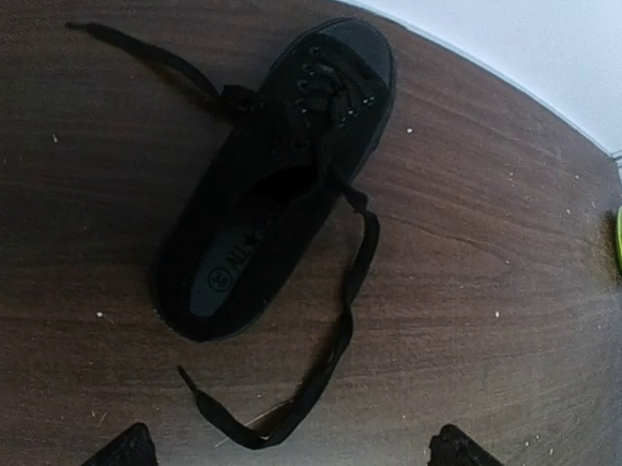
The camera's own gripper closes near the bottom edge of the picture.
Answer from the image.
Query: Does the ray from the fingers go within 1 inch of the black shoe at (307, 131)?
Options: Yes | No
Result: No
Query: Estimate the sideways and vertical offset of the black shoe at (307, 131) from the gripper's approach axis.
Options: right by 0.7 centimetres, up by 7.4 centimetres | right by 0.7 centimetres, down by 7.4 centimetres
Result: right by 0.7 centimetres, up by 7.4 centimetres
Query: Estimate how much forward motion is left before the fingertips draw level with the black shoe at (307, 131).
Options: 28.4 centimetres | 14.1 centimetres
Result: 14.1 centimetres
